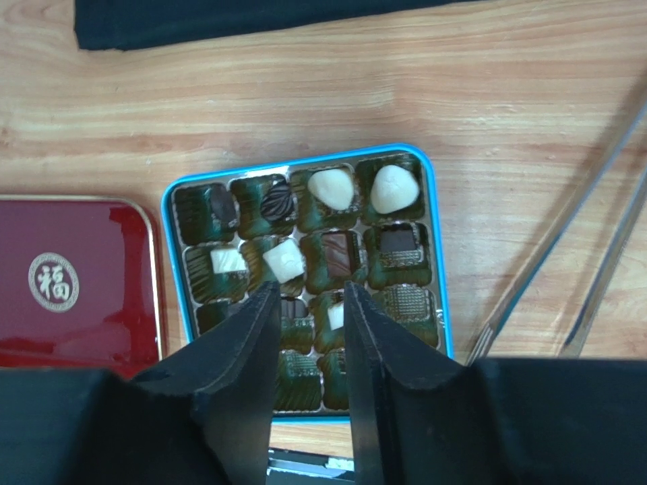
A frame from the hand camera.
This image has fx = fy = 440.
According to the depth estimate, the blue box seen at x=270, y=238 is 302 mm from the camera.
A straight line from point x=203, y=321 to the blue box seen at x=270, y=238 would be 80 mm long.
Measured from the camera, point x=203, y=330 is 316 mm away.
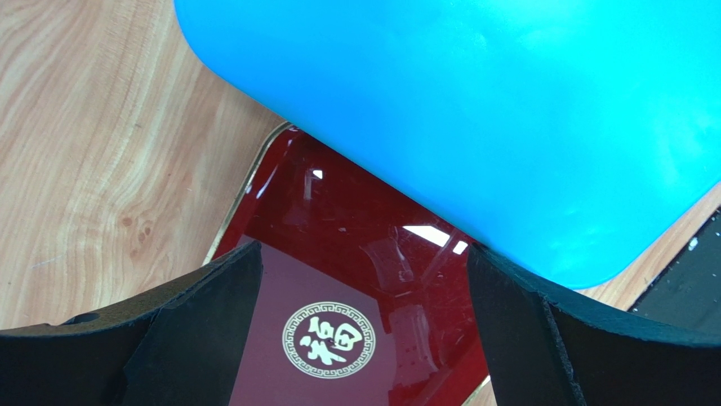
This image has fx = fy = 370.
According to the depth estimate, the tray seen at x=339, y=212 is 192 mm from the camera.
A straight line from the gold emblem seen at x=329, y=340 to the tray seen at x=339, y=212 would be 81 mm long.
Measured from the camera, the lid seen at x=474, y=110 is 105 mm away.
